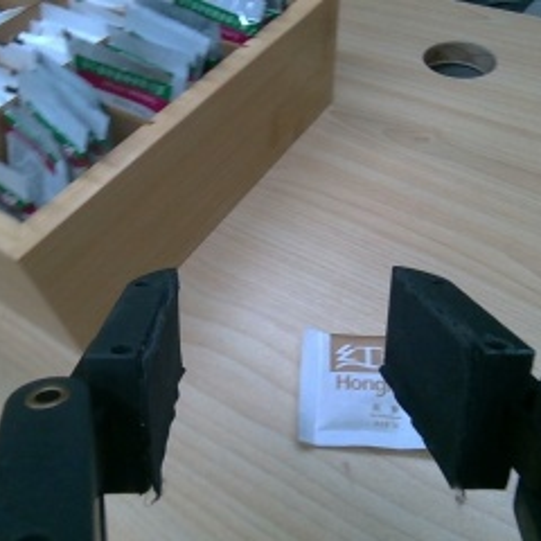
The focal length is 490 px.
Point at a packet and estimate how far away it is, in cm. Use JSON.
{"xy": [355, 415], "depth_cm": 19.4}
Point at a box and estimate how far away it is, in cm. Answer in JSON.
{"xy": [131, 217], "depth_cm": 20.4}
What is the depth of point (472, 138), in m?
0.295
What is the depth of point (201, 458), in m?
0.192
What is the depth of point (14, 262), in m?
0.167
